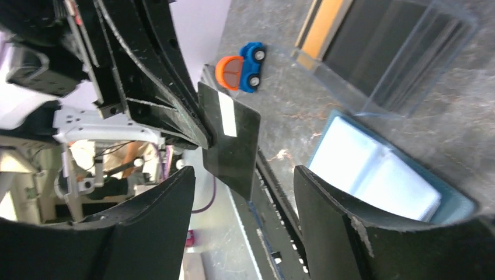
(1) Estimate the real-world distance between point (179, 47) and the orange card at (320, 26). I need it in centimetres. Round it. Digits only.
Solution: 21
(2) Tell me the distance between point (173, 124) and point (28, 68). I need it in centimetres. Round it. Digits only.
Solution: 19
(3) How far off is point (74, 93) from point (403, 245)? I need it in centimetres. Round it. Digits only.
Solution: 88
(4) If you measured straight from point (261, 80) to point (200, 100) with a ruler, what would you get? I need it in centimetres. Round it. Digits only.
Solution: 32
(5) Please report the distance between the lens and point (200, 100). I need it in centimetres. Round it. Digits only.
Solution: 18
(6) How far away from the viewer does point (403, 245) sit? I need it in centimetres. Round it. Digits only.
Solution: 5
